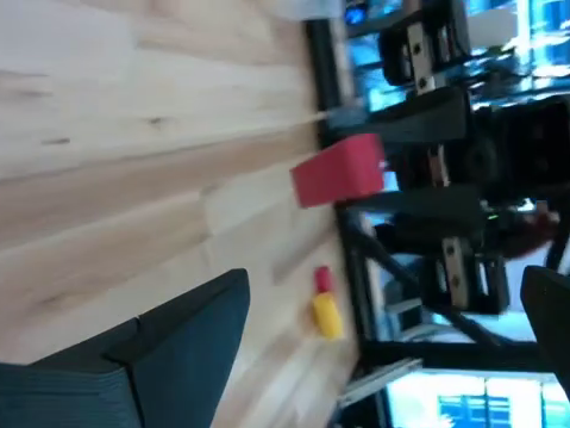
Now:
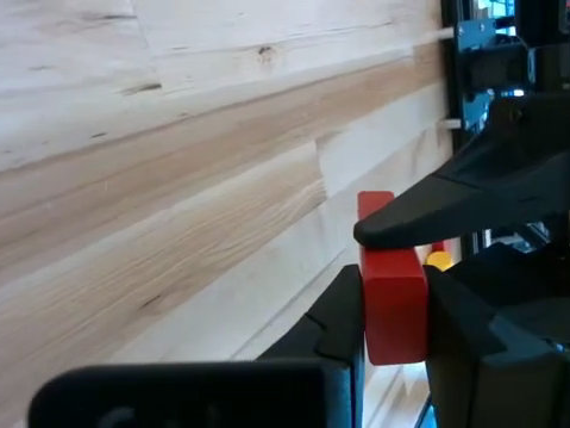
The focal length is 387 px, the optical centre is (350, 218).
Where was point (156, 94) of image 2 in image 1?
[65, 146]
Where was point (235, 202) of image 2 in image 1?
[127, 230]
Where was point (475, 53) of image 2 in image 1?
[343, 128]
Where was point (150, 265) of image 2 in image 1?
[52, 271]
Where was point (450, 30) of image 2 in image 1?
[322, 114]
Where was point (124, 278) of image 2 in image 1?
[29, 278]
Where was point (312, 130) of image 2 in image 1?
[198, 181]
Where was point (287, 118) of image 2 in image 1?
[175, 171]
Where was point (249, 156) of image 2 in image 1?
[141, 197]
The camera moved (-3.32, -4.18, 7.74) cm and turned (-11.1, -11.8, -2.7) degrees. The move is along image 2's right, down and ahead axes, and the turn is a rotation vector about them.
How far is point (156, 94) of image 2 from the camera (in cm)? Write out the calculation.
In image 1: (65, 146)
Lens distortion: small
Without the rotation = (65, 146) rotated by (11.1, 11.8, 2.7) degrees = (166, 67)
Disparity in y = 67 − 94 = -27 px
Pixels from centre = 67 − 218 = -151 px
Depth = (focal length × move down − pixels from centre × move ahead) ÷ disparity = (387 × (-4.18) − (-151) × 7.74) ÷ (-27) = (-1617.66 − (-1168.74)) ÷ (-27) = -448.92 ÷ (-27) = 16.6 cm
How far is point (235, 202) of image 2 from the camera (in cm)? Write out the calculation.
In image 1: (127, 230)
Lens distortion: small
Without the rotation = (127, 230) rotated by (11.1, 11.8, 2.7) degrees = (222, 149)
Disparity in y = 149 − 202 = -53 px
Pixels from centre = 149 − 218 = -69 px
Depth = (focal length × move down − pixels from centre × move ahead) ÷ disparity = (387 × (-4.18) − (-69) × 7.74) ÷ (-53) = (-1617.66 − (-534.06)) ÷ (-53) = -1083.6 ÷ (-53) = 20.4 cm
